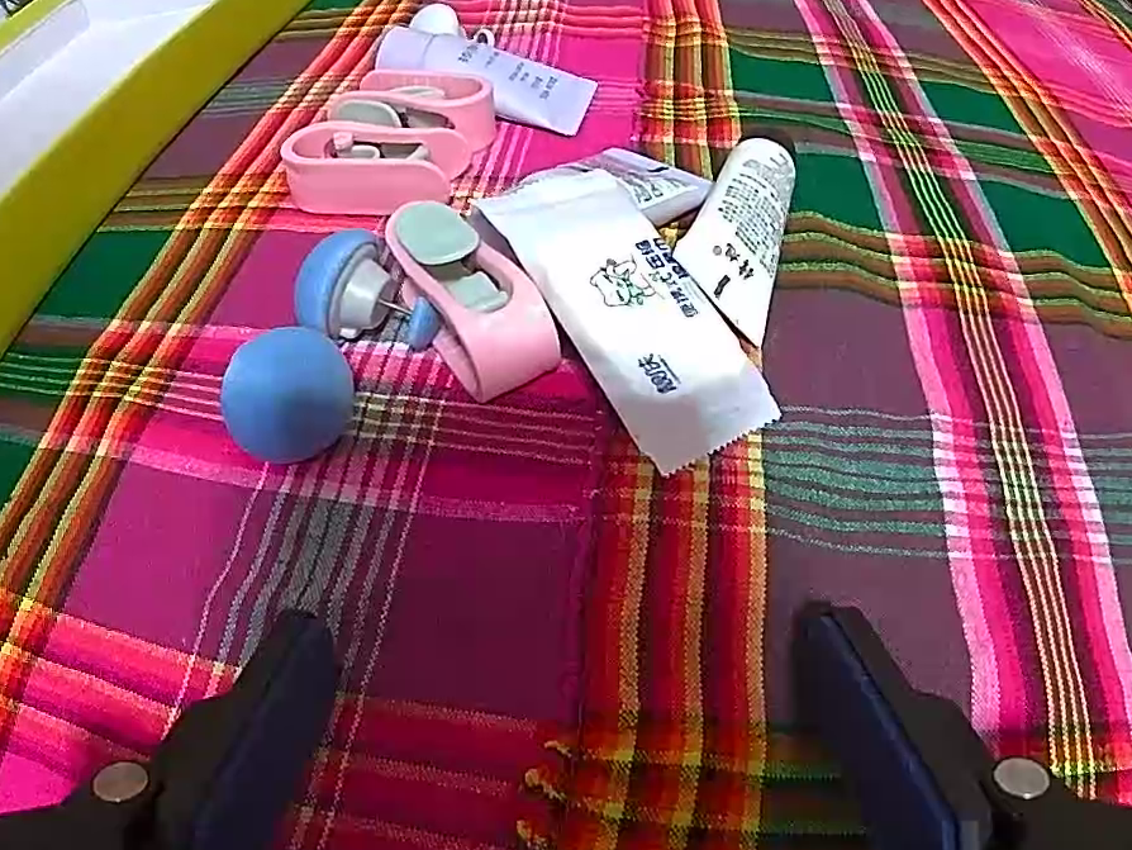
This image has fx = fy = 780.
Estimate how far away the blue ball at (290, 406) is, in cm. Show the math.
True span ≈ 2.5 cm
Edge pixels: (266, 332), (308, 458)
Span in the image = √((308 - 266)² + (458 - 332)²) = 133 px
Distance = focal length × true span / span in the image = 780 × 2.5 / 133 = 14.7 cm
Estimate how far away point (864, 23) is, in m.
0.296
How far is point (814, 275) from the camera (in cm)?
18.0
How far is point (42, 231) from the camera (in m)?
0.173
